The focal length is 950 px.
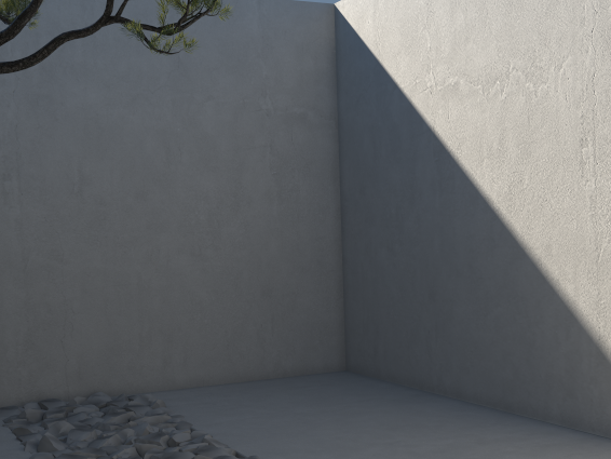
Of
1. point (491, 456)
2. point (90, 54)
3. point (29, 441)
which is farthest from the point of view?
point (90, 54)

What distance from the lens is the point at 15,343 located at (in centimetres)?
622

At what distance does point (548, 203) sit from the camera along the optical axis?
5.03 m

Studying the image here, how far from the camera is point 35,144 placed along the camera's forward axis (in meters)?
6.29

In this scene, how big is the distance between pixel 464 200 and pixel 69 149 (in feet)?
8.55

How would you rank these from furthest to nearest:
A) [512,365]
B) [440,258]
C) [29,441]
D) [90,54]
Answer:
[90,54] > [440,258] > [512,365] > [29,441]

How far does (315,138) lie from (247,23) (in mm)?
956

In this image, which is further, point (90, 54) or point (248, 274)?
point (248, 274)

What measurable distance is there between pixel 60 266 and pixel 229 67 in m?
1.82

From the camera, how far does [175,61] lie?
670 centimetres

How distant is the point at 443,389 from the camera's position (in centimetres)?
600

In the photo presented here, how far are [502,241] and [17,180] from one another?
10.2 ft

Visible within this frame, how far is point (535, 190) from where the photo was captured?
5123 mm

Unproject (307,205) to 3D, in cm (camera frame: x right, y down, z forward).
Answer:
(1, -17, 710)

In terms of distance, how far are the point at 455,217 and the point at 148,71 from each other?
92.4 inches

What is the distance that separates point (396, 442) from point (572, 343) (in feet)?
3.45

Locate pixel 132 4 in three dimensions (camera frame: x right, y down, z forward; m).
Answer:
(-1.16, -1.50, 6.58)

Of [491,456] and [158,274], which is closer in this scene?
[491,456]

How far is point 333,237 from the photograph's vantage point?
719 cm

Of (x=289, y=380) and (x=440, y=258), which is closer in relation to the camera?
(x=440, y=258)

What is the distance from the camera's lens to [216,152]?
6.81 metres

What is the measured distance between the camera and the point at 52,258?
6325 millimetres

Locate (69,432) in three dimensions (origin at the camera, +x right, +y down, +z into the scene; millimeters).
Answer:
(-1257, 1084, 5121)
